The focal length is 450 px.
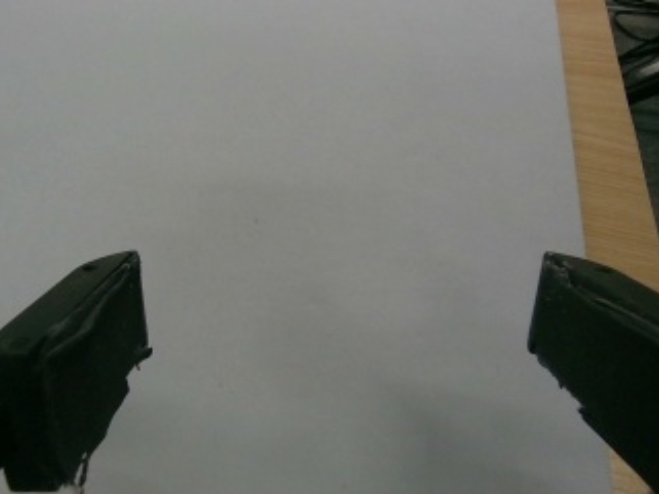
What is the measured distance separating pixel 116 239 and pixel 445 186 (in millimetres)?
126

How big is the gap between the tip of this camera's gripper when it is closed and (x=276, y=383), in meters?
0.042

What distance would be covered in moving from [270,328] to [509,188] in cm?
11.1

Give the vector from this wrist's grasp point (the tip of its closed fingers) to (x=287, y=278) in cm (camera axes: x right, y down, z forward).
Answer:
(-1.5, 0.4, 3.9)

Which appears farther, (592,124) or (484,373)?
(592,124)

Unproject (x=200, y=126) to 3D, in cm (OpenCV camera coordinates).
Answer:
(-5.5, -5.2, 18.9)

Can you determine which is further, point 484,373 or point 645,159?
point 645,159

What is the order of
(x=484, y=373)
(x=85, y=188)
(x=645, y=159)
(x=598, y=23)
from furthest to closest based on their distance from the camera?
(x=645, y=159) → (x=598, y=23) → (x=85, y=188) → (x=484, y=373)

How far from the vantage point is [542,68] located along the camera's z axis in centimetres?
23.0

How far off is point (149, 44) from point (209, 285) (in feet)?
0.473

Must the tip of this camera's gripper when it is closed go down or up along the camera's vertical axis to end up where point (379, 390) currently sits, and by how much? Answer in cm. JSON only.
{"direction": "down", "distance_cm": 3.6}

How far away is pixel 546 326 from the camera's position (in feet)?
0.305

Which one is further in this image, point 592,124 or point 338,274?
point 592,124

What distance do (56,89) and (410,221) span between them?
16.9 centimetres

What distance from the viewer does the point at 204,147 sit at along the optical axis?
0.598 feet

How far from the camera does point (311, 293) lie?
14.9 centimetres

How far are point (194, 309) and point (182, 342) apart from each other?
0.45 inches

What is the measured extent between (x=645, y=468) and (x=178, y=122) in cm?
18.6

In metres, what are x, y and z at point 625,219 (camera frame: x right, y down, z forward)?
(0.124, -0.012, 0.197)

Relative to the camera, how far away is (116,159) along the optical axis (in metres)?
0.175

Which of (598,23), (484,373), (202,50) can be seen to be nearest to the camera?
(484,373)

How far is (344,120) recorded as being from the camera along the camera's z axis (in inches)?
7.78

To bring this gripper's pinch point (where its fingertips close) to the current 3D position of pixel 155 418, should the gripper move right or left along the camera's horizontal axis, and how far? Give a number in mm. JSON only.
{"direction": "left", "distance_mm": 50}

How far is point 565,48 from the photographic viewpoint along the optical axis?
264mm

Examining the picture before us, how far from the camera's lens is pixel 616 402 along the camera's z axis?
77 mm

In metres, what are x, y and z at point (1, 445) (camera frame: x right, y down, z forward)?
(-0.045, 0.027, 0.058)

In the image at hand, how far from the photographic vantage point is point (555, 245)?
0.169m
